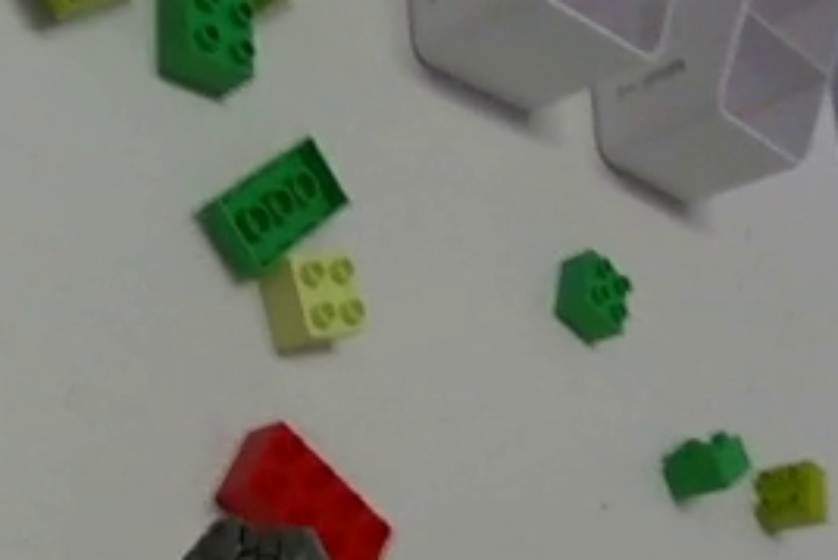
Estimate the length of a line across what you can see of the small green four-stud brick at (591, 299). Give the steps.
Real span ≈ 4.0 cm
Edges: (585, 338), (599, 255)
Span in the image = √((599 - 585)² + (338 - 255)²) = 84 px
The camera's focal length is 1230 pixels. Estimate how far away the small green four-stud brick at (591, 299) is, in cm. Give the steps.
Distance = focal length × real span / span in the image = 1230 × 4.0 / 84 = 58.6 cm
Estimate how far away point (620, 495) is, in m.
0.596
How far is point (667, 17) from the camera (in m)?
0.571
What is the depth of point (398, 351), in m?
0.508
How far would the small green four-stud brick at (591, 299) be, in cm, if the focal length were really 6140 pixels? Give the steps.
Distance = focal length × real span / span in the image = 6140 × 4.0 / 84 = 292.4 cm
